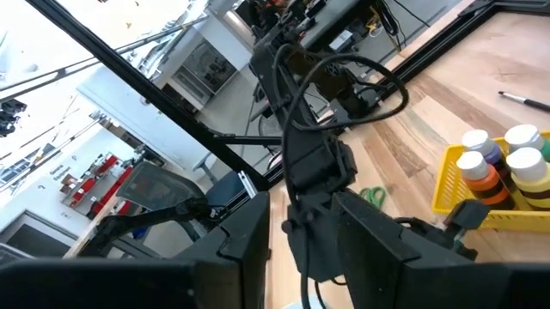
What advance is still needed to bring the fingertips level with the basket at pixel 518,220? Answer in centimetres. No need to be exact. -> 16 centimetres from the fingertips.
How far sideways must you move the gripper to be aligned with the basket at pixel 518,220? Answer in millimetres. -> 249 millimetres to the right, roughly.
